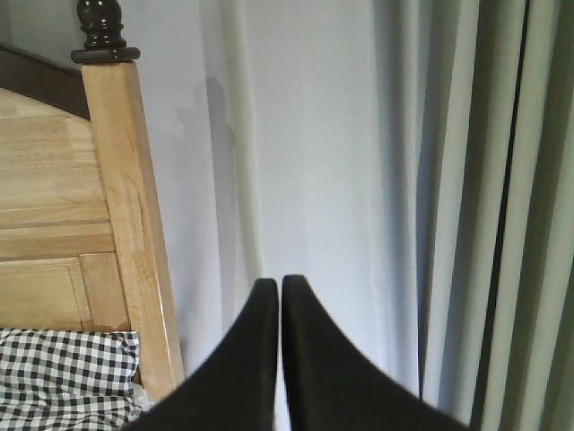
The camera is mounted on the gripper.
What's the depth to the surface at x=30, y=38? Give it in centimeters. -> I'd say 77.5 centimeters.
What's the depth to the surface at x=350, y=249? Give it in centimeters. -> I'd say 82.6 centimeters.
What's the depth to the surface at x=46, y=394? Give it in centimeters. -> I'd say 70.2 centimeters.
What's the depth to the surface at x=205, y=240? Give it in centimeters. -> I'd say 85.8 centimeters.
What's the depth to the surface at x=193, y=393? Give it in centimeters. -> I'd say 6.8 centimeters.
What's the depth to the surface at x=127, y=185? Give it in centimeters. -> I'd say 68.4 centimeters.
